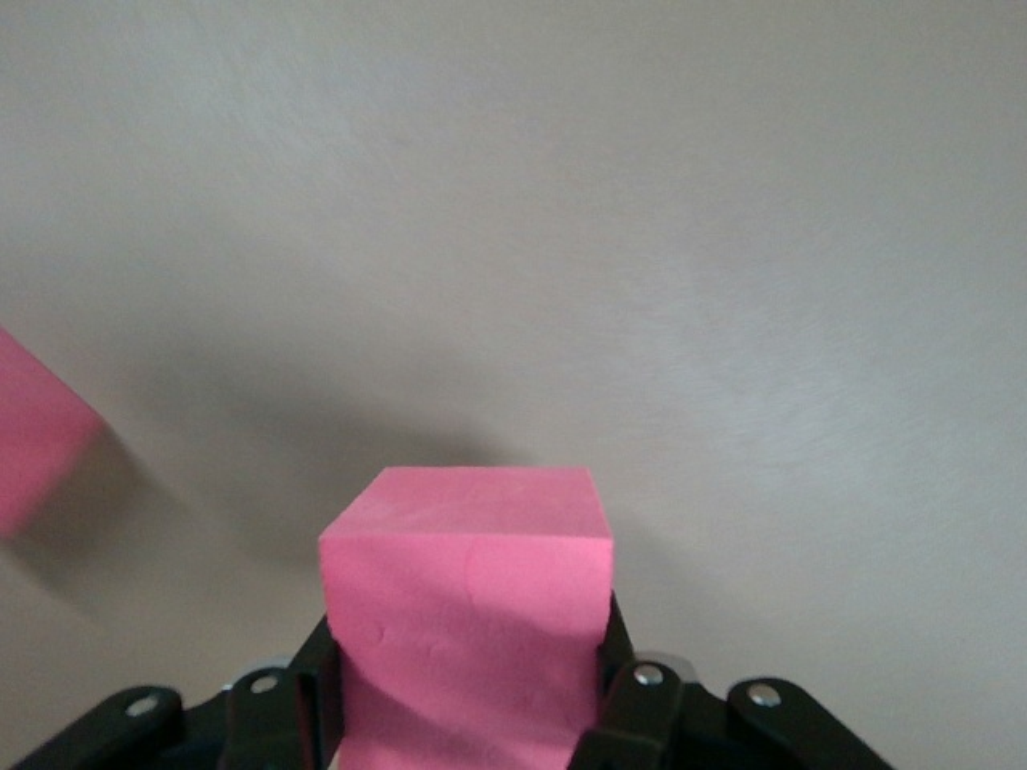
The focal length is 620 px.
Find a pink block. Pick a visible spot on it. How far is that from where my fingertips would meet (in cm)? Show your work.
Where the fingertips would meet: pixel (476, 613), depth ≈ 16.4 cm
Pink block: pixel (469, 576), depth ≈ 12.2 cm
Forward = object depth - fingertip depth = 12.2 - 16.4 = -4.2 cm
Right of the fingertips ≈ 0.1 cm
Down from the fingertips ≈ -2.2 cm
Straight-line distance = √(forward² + right² + down²) = √((-4.2)² + 0.1² + (-2.2)²) = 4.7 cm
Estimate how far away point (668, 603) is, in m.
0.242
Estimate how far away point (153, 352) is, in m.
0.240
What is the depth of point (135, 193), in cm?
23.7
